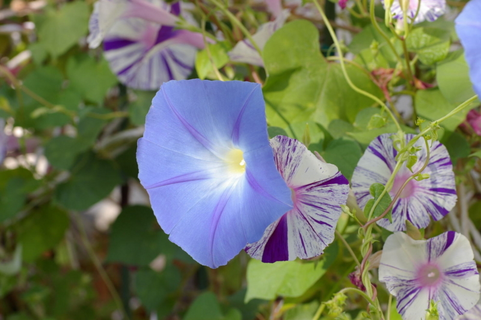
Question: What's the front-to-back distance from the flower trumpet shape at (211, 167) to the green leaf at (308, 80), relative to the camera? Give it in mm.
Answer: About 68 mm

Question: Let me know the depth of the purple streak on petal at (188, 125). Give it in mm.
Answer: About 293 mm

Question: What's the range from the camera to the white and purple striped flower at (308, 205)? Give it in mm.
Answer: About 284 mm

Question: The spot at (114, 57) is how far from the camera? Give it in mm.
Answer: About 468 mm

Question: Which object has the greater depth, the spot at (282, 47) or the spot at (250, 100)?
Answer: The spot at (282, 47)

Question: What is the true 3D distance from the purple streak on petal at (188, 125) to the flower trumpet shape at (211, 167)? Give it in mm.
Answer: About 22 mm

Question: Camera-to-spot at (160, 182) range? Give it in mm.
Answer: About 295 mm

